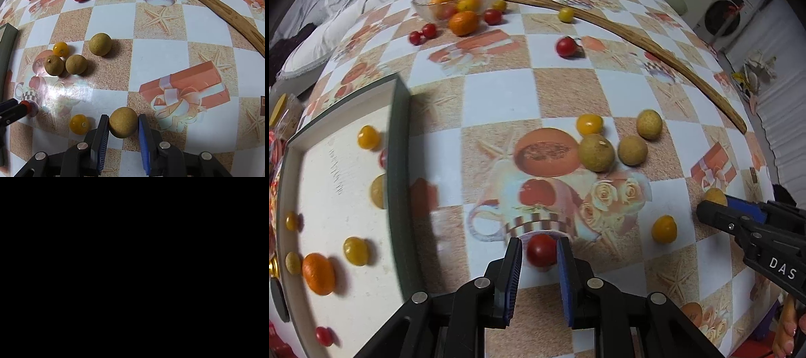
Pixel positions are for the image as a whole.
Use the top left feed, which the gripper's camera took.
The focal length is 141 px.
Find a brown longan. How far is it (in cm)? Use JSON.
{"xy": [123, 125], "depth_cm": 10.7}
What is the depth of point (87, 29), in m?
0.183
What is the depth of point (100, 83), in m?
0.160
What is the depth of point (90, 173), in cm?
6.2
